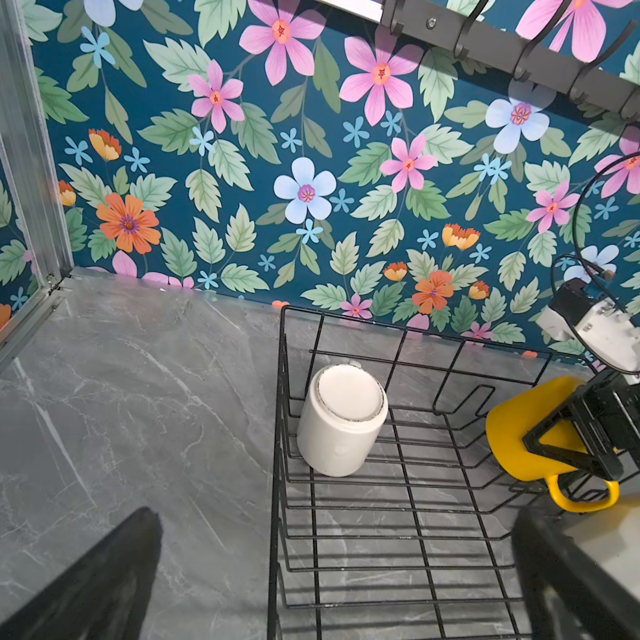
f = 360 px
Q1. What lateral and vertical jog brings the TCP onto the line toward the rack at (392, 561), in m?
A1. 0.051 to the right and 0.271 down

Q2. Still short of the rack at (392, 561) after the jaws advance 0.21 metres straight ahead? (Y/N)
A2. N.

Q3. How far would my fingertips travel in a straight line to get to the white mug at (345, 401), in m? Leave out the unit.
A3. 0.258

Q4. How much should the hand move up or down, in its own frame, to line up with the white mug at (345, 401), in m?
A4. 0.136 down

